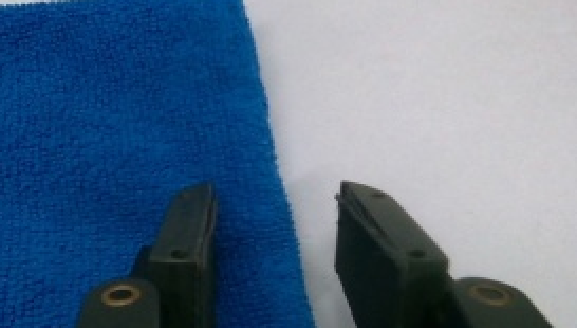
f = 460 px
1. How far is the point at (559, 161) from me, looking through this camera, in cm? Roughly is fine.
Looks like 14 centimetres.
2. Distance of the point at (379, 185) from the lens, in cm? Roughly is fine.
About 13 centimetres from the camera.
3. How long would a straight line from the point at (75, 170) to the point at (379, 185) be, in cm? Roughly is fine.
About 8 centimetres, straight-line.
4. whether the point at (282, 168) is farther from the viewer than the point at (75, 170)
yes
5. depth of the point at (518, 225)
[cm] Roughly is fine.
Somewhere near 13 centimetres.
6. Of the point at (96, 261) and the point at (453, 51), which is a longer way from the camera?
The point at (453, 51).
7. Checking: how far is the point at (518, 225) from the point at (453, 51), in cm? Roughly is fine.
They're about 6 centimetres apart.
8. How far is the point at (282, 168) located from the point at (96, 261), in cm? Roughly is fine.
Best guess: 6 centimetres.
